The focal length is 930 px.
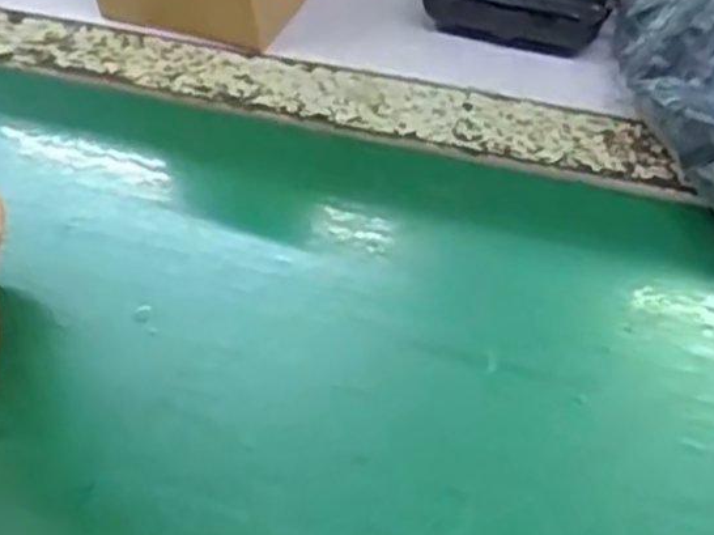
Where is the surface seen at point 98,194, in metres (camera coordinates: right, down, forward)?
(-0.138, -0.038, 0.508)

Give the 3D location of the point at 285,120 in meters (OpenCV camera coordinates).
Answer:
(-0.039, -0.080, 0.529)

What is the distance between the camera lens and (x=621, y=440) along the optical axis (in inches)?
14.95

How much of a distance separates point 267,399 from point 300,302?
0.176ft

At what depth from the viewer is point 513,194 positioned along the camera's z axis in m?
0.470

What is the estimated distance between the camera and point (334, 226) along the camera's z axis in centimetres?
47.0

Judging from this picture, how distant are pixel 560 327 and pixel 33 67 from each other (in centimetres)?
36.1

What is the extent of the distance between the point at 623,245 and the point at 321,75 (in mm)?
210

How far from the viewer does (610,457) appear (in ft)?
1.230

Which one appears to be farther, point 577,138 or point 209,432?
point 577,138

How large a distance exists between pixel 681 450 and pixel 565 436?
48 mm

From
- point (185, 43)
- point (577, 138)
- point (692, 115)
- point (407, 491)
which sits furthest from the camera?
point (185, 43)

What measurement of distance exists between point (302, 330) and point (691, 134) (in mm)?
209

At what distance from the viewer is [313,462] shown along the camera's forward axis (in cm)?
38.8

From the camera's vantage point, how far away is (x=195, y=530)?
37.9cm

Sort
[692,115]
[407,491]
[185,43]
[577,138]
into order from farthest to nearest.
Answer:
[185,43], [577,138], [692,115], [407,491]

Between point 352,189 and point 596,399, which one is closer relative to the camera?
point 596,399

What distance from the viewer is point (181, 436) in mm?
408

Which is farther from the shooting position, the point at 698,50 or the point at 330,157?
the point at 330,157

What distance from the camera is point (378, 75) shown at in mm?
551

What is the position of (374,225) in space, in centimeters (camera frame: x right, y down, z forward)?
(0.9, -2.0, 46.3)

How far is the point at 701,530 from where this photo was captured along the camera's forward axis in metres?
0.350

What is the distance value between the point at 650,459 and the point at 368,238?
0.170m
